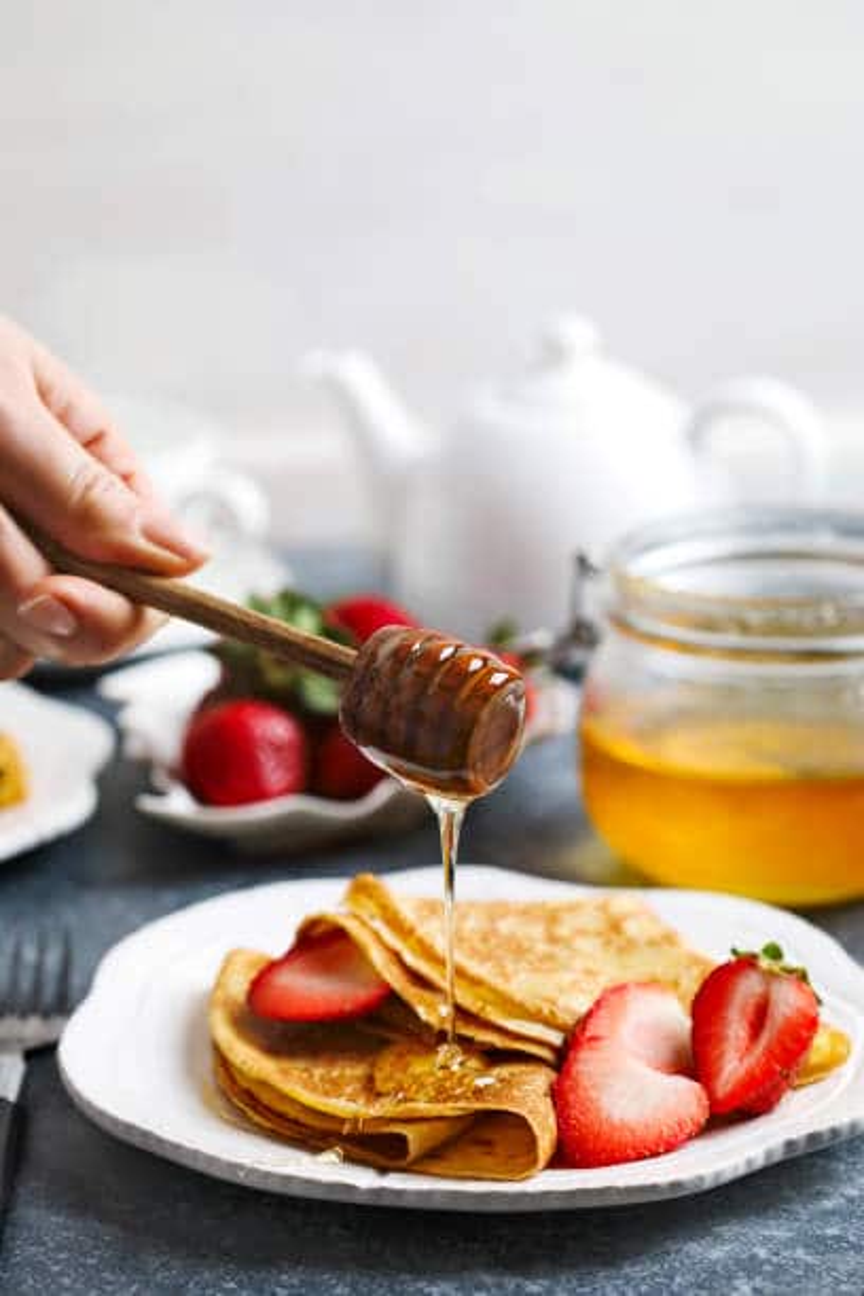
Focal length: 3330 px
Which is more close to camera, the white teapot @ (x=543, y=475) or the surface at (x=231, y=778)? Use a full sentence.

Comparing how far the white teapot @ (x=543, y=475) and the surface at (x=231, y=778) are from the camera, the nearer is the surface at (x=231, y=778).

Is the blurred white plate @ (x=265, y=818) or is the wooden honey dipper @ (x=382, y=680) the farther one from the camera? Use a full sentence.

Looking at the blurred white plate @ (x=265, y=818) and the wooden honey dipper @ (x=382, y=680), the one further back is the blurred white plate.

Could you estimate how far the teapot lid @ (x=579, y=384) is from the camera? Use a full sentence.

Seen from the camera, the teapot lid @ (x=579, y=384) lies at a depth of 128.8 cm.

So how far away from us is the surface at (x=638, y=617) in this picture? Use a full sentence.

The surface at (x=638, y=617) has a depth from the camera of 104.6 cm.

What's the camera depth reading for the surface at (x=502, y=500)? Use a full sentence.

Judging by eye, the surface at (x=502, y=500) is 126.4 cm from the camera.

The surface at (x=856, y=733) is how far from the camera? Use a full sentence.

The picture puts the surface at (x=856, y=733) at a depth of 102.7 cm.

